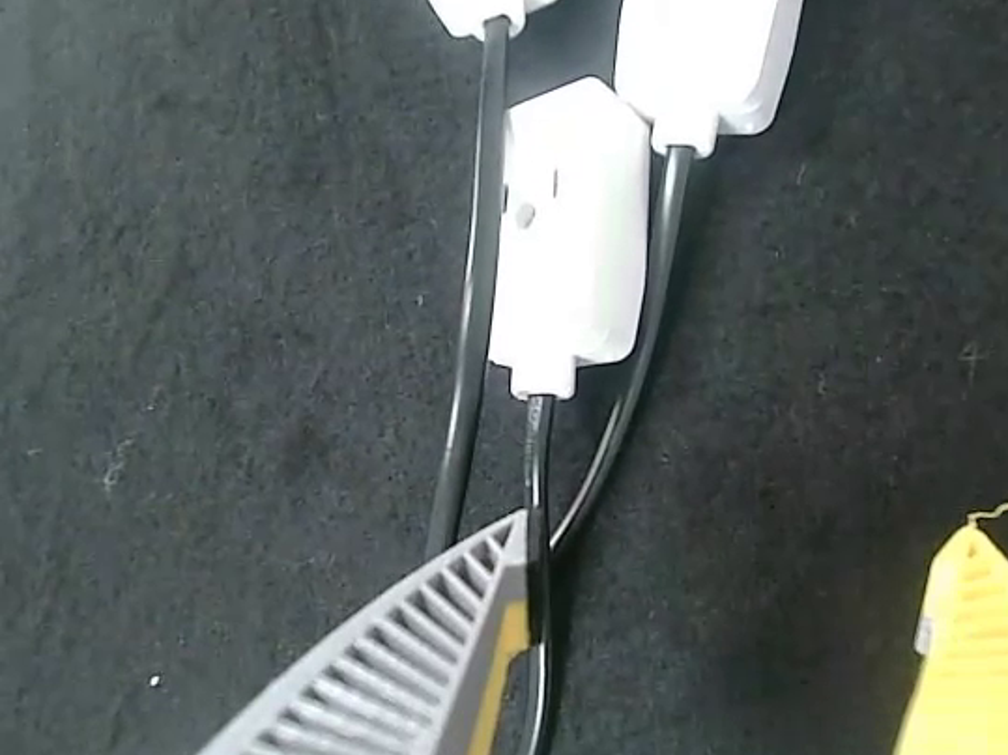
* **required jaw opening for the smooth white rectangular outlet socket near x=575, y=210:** 1 inch.
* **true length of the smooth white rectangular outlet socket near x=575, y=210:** 2 inches.
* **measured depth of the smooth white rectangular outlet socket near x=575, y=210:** 6 inches.
